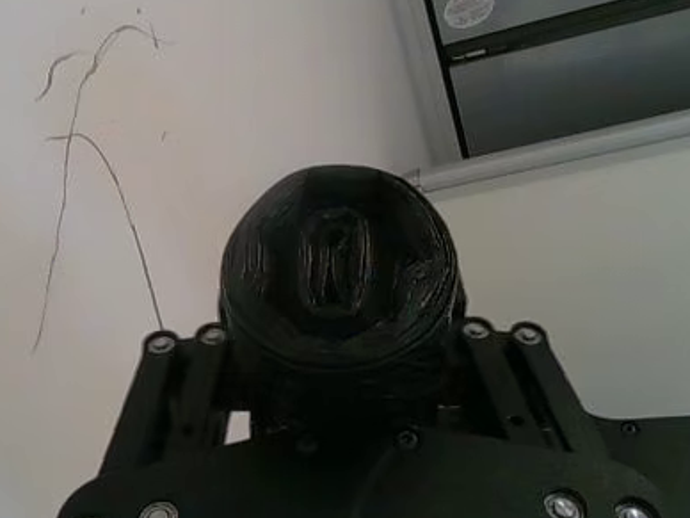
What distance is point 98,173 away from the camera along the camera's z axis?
284 millimetres

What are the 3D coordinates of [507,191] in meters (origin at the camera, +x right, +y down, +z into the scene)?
(0.176, -0.074, 0.764)

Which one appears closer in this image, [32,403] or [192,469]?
[192,469]

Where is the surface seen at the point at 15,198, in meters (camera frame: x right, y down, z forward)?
(-0.115, -0.021, 0.238)

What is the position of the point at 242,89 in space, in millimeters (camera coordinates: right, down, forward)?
(-63, -105, 425)

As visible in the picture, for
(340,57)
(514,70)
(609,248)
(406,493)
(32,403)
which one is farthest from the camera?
(514,70)

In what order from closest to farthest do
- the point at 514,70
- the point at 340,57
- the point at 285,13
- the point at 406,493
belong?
the point at 406,493 < the point at 285,13 < the point at 340,57 < the point at 514,70

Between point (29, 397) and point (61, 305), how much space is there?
0.035m

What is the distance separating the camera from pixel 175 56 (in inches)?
13.68

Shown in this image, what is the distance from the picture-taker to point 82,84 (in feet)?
0.903

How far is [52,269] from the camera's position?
255mm

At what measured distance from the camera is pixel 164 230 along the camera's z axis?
1.086ft

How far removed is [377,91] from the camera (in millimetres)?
768

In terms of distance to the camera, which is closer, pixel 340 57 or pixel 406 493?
pixel 406 493

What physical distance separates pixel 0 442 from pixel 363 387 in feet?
0.521

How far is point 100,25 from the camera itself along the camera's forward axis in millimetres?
287

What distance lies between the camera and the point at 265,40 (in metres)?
0.466

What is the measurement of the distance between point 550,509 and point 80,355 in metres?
0.207

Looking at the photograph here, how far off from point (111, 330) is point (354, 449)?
19.4 cm

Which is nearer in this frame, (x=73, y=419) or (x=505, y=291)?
(x=73, y=419)

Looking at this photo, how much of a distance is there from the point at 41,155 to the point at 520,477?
0.208 metres

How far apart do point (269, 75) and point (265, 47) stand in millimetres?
19

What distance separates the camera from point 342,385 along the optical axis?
12.6 cm
